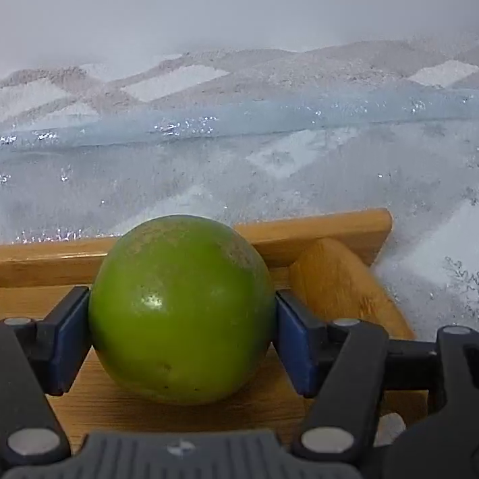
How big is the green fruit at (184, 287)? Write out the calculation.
True span ≈ 4.9 cm
Edges: (170, 403), (194, 217)
Apparent span = √((194 − 170)² + (403 − 217)²) = 188 px
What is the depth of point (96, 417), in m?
0.158
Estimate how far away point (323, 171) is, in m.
0.270
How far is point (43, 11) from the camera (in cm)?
50.6
